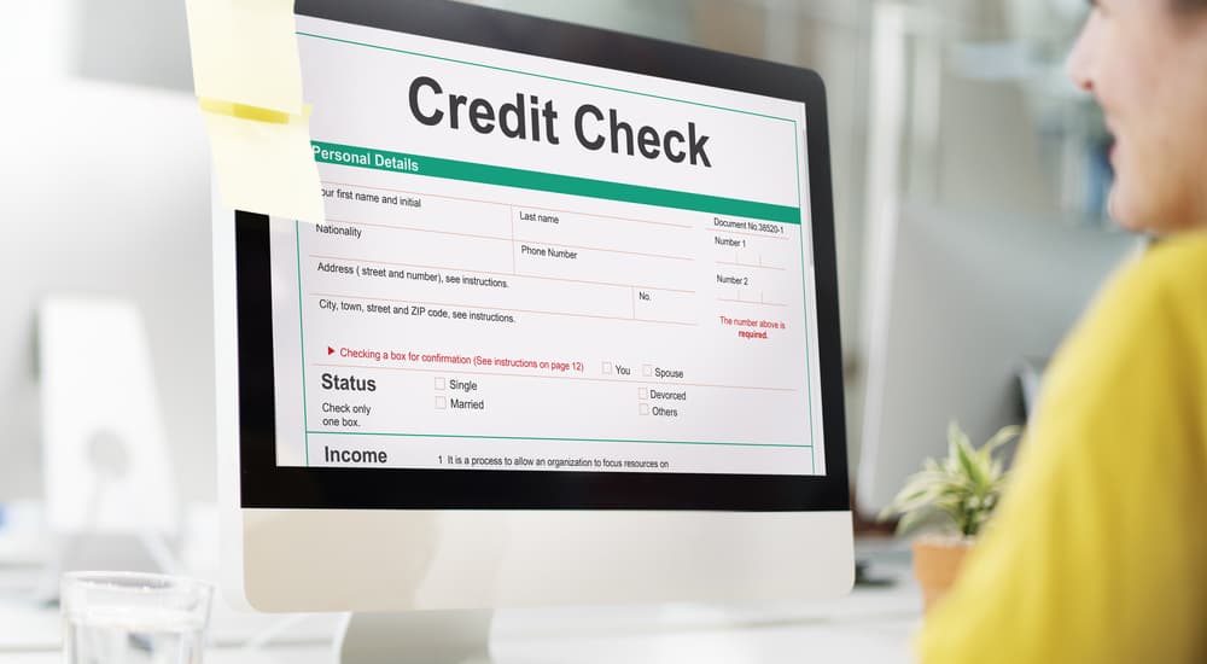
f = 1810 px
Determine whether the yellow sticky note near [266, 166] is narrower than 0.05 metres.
No.
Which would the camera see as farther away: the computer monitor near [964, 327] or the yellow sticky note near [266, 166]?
The computer monitor.
